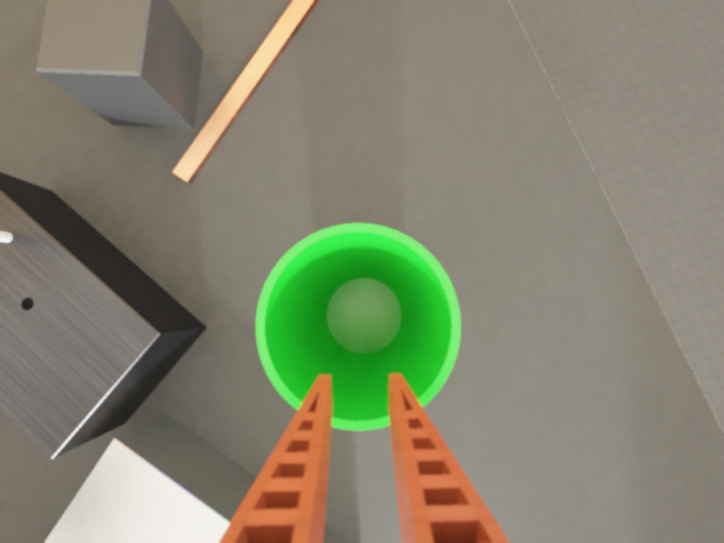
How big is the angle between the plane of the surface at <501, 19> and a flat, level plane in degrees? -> 0
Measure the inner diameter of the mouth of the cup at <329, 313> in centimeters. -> 6.6
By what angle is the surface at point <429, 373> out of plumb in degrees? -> 2
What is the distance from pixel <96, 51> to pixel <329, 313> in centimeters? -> 19.6
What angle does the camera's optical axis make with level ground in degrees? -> 84
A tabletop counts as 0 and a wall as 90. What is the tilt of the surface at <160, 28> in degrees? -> 90
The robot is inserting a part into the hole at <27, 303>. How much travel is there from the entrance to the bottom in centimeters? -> 0.4
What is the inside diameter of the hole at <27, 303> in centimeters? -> 0.7
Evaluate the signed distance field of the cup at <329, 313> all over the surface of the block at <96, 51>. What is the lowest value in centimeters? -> 14.4
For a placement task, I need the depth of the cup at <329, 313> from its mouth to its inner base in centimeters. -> 10.4
